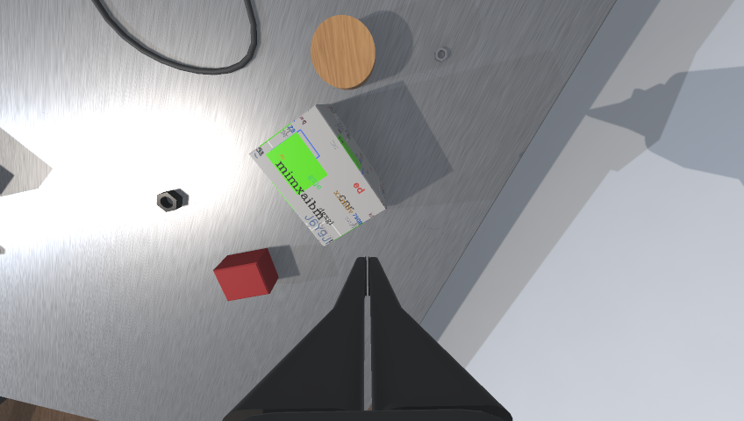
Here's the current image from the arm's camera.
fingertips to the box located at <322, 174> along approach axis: 7.4 cm
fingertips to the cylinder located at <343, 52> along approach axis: 11.2 cm
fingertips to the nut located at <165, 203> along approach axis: 14.7 cm
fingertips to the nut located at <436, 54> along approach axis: 14.1 cm
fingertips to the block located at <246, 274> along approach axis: 11.7 cm
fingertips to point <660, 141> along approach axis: 17.2 cm
